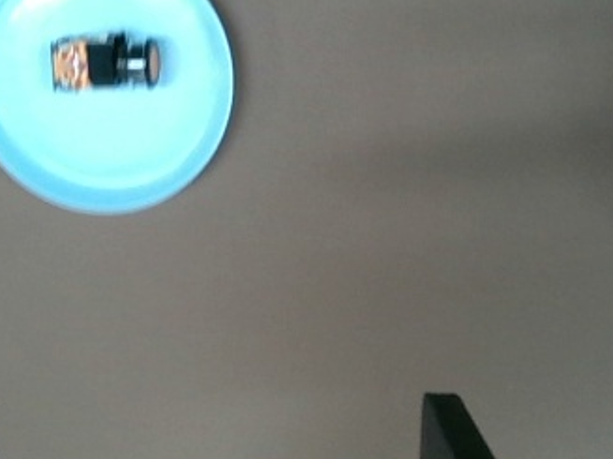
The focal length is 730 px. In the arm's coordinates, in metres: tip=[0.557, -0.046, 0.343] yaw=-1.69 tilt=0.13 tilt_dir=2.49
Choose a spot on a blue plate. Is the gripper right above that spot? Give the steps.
Blue plate: at (107, 148)
Going straight down, the gripper lands at: (273, 144)
Gap right in the picture: about -0.117 m
Gap up in the picture: about -0.002 m
Picture right, in the arm's axes = (cos(yaw), sin(yaw)) = (cos(-1.69), sin(-1.69)) = (-0.119, -0.993)
Picture up, in the arm's axes = (-sin(yaw), cos(yaw)) = (0.993, -0.119)
Move = gap right * picture right + gap up * picture up = -0.117 * (-0.119, -0.993) + (-0.002) * (0.993, -0.119) = (0.012, 0.116) m
New position = tip + move = (0.557, -0.046) + (0.012, 0.116) = (0.569, 0.070) m
Length of the move = sqrt(0.012^2 + 0.116^2) = 0.117 m
Lined up (within 0.02 m)? 0.117 >= 0.02, so no
